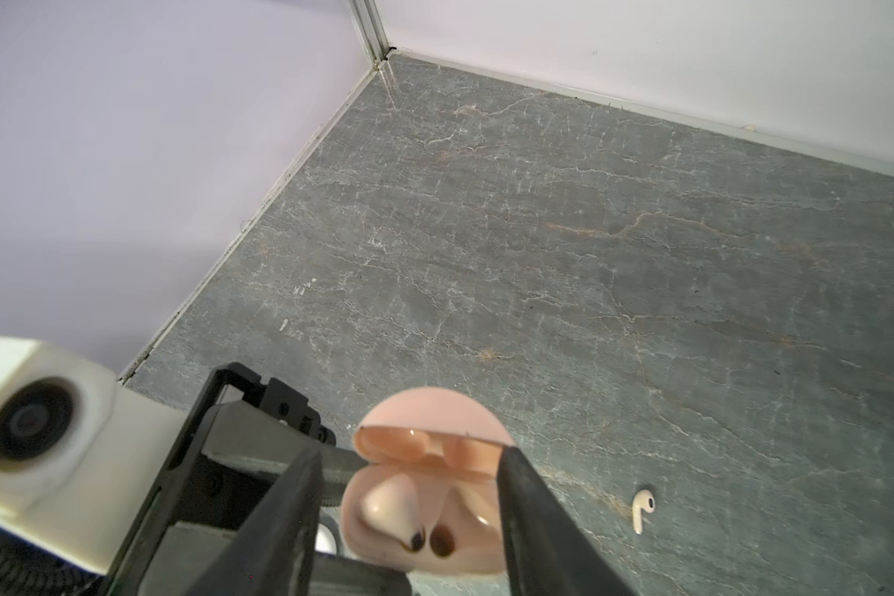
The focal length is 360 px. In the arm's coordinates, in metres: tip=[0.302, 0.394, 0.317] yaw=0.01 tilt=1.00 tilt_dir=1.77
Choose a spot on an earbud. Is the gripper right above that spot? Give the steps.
Earbud: pixel (390, 511)
Going straight down, the gripper lands at: (413, 471)
Error right in the picture ≈ -0.004 m
Error up in the picture ≈ -0.008 m
Picture right, in the arm's axes = (cos(yaw), sin(yaw)) = (cos(0.01), sin(0.01)) = (1.000, 0.010)
Picture up, in the arm's axes = (-sin(yaw), cos(yaw)) = (-0.010, 1.000)
Move = error right * picture right + error up * picture up = -0.004 * (1.000, 0.010) + (-0.008) * (-0.010, 1.000) = (-0.004, -0.008) m
Target = tip + move = (0.302, 0.394) + (-0.004, -0.008) = (0.298, 0.386) m
Distance to move = sqrt((-0.004)^2 + (-0.008)^2) = 0.009 m
Lined up (within 0.02 m)? 0.009 < 0.02, so yes
